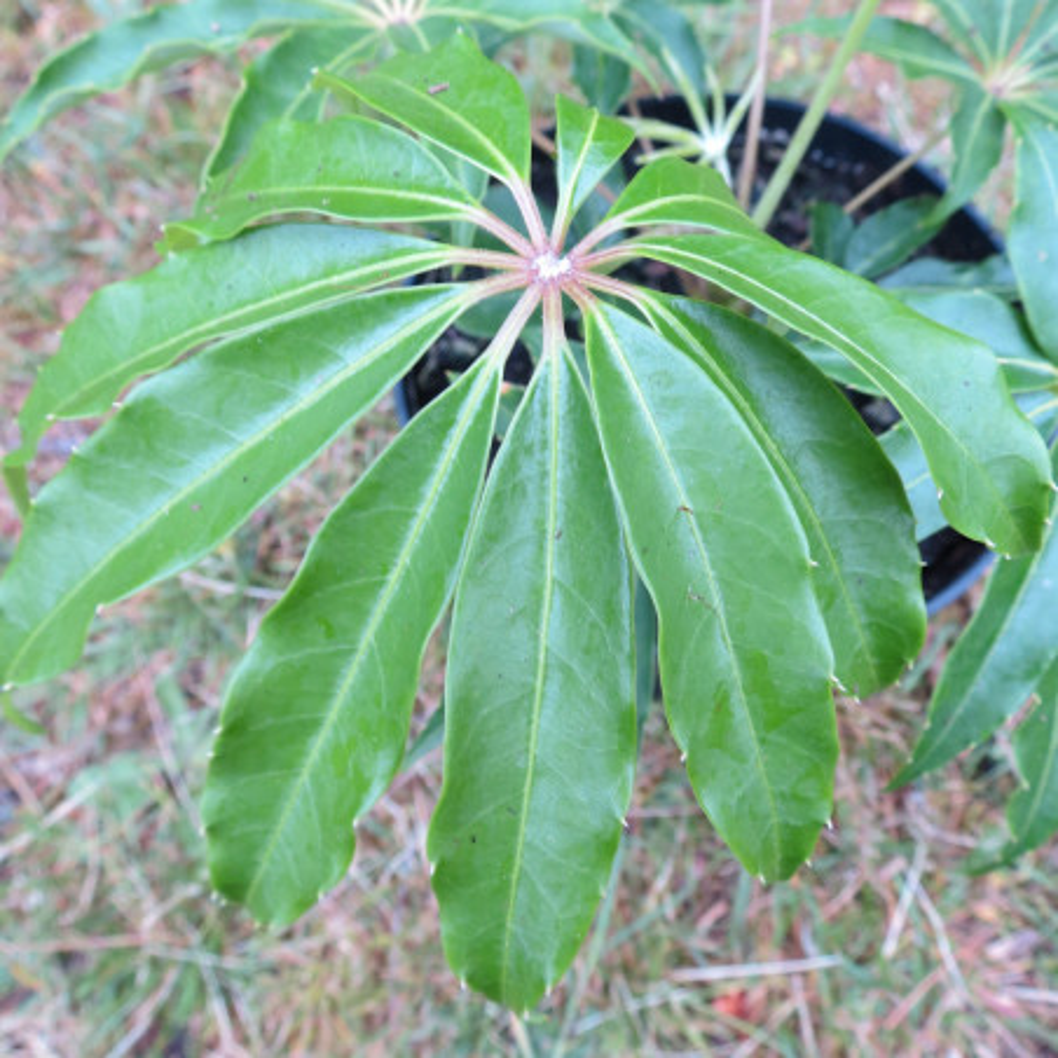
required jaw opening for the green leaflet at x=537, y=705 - 42 mm
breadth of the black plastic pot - 202 mm
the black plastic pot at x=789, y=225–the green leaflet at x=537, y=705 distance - 290 mm
